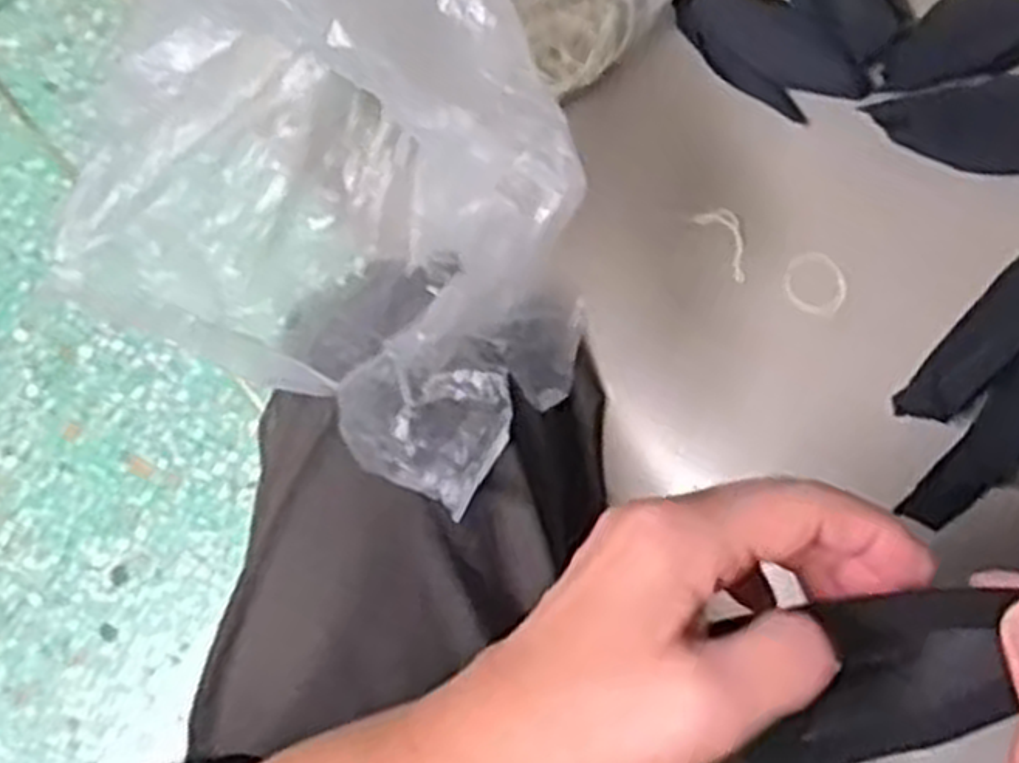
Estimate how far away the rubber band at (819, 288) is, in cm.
58.0
